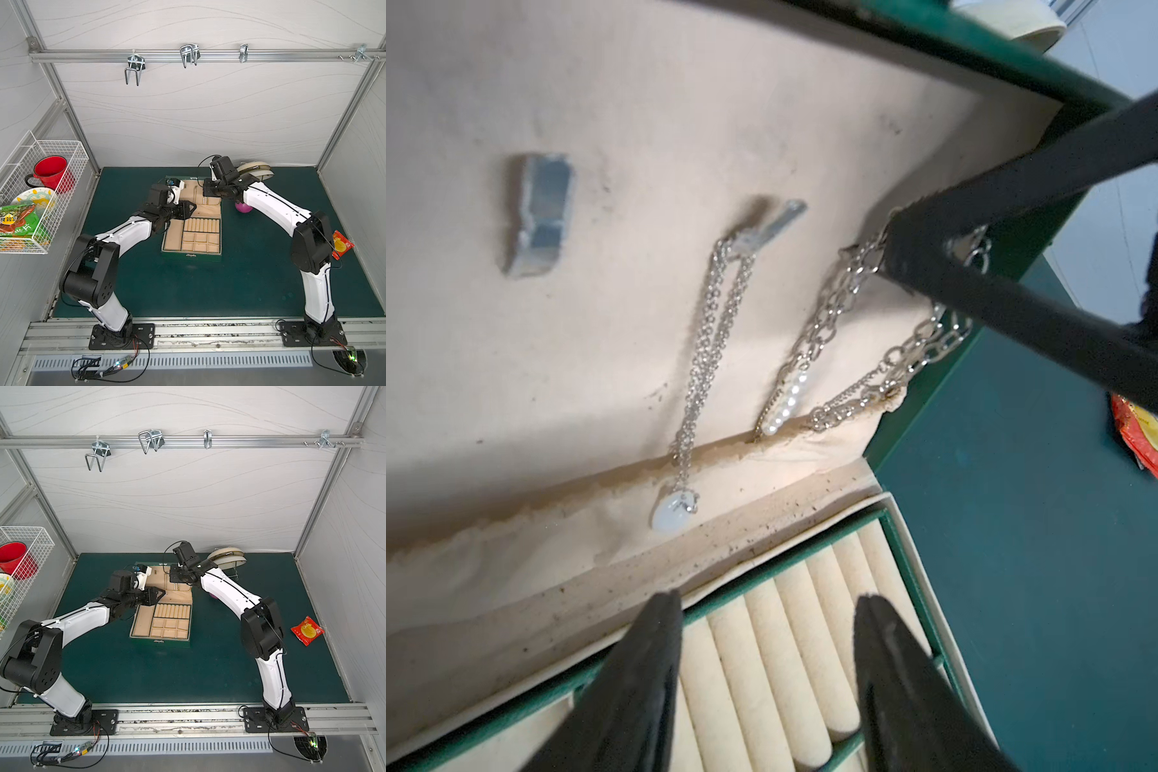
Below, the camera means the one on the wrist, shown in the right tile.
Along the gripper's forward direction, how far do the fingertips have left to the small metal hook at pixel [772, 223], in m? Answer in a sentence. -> The along-axis distance from the fingertips to the small metal hook at pixel [772, 223] works out to 0.038 m.
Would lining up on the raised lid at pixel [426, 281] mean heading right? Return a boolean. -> false
